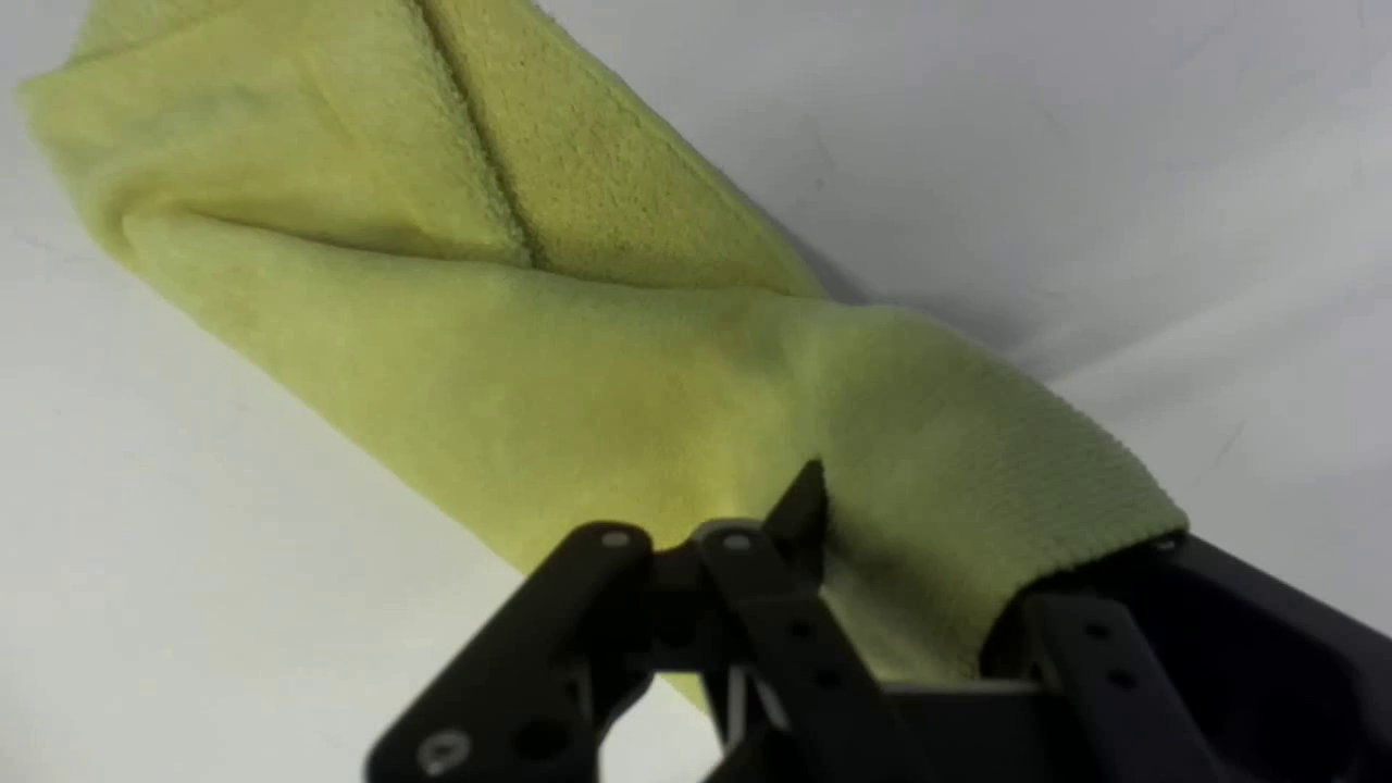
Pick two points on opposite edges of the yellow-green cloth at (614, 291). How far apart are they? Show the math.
Real size ~ 12.9 cm
Opposite edges: (449, 513), (707, 166)
Apparent size = sqrt((707 - 449)**2 + (513 - 166)**2) = 432 px
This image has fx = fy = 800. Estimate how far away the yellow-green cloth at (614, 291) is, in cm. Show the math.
Distance from the camera = focal length * real size / apparent size = 800 * 12.9 / 432 = 23.9 cm
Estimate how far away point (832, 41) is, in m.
0.210
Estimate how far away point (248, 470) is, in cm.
27.1
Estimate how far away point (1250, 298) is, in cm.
19.9
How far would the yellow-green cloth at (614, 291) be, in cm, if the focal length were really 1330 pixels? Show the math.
Distance from the camera = focal length * real size / apparent size = 1330 * 12.9 / 432 = 39.7 cm
